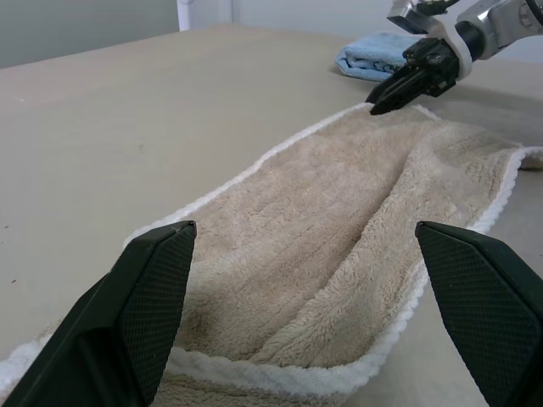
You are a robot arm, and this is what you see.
distance from camera to pixel column 305, row 259? Tell me briefly.
Answer: Depth: 18.8 cm.
Taking 20 cm as the threshold, is pixel column 413, row 129 beyond it from the camera?
Answer: yes
At what distance from the camera does pixel column 234, row 207 appear? Tell me briefly.
Answer: Depth: 23.2 cm.
